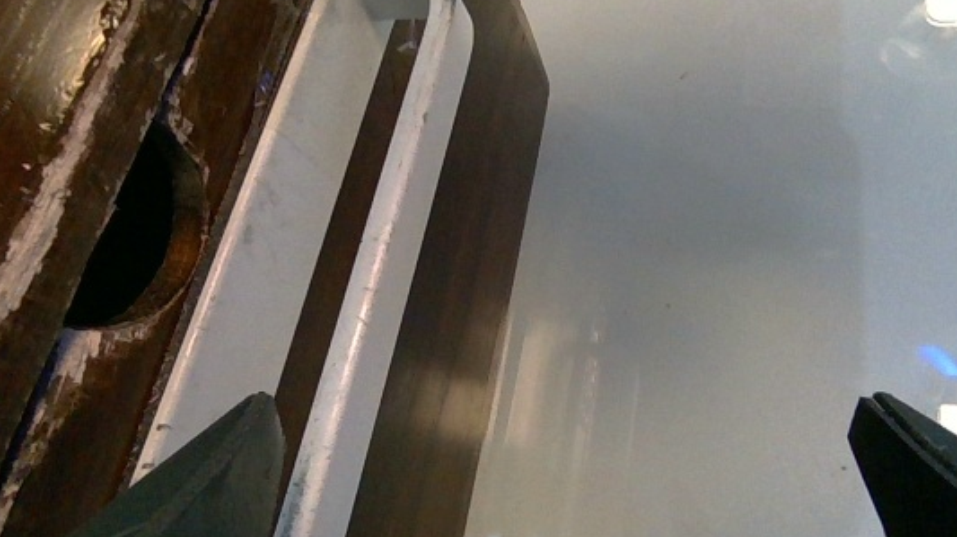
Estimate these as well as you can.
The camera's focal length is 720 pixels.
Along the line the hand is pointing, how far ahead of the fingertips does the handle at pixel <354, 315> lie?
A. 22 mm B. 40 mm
B. 40 mm
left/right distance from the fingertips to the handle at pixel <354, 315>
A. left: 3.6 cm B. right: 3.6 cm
A. left: 3.6 cm
